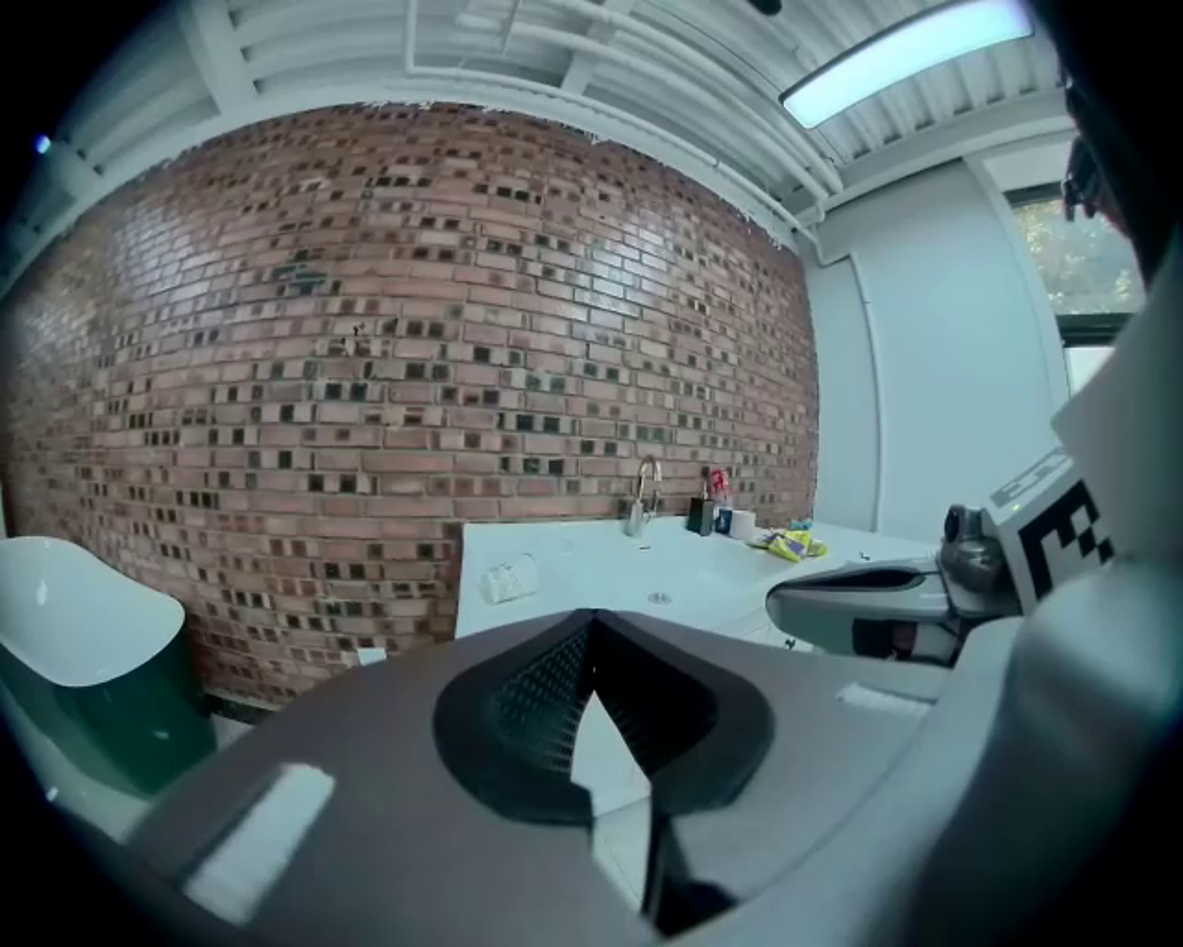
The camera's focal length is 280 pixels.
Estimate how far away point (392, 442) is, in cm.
64.0
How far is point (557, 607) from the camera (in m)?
0.433
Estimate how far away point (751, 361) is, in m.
1.153
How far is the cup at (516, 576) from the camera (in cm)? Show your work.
Physical size ~ 9.3 cm
Endpoints: (484, 586), (537, 570)
Apparent size = sqrt((537 - 484)**2 + (586 - 570)**2) = 55 px
Depth = focal length * physical size / apparent size = 280 * 9.3 / 55 = 47.3 cm
